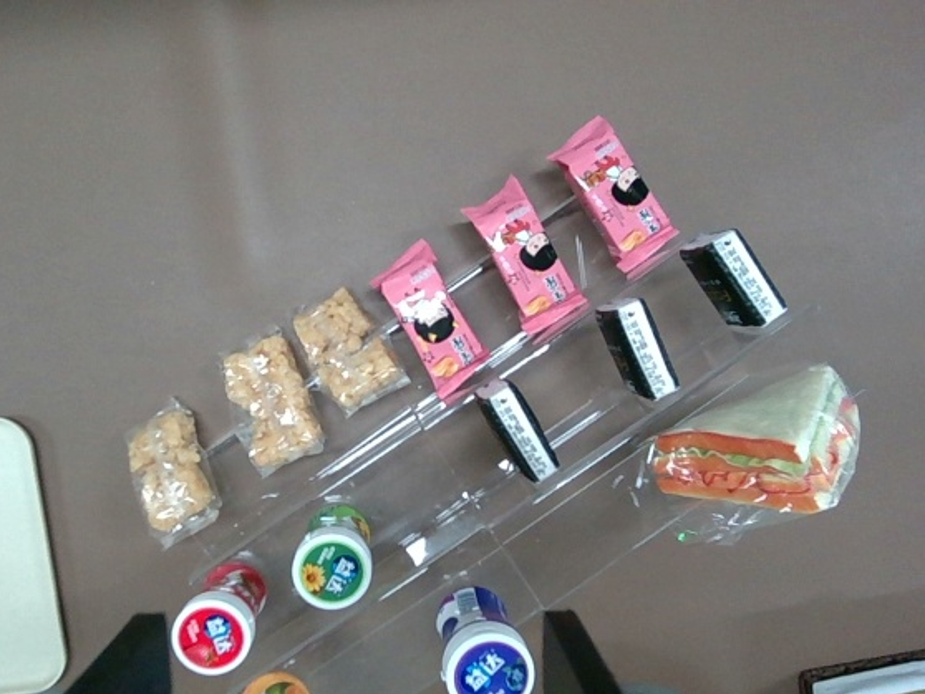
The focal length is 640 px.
Is the green gum @ 335,560 inside 10 centimeters of the manipulator's finger tips? (Y/N) -> N
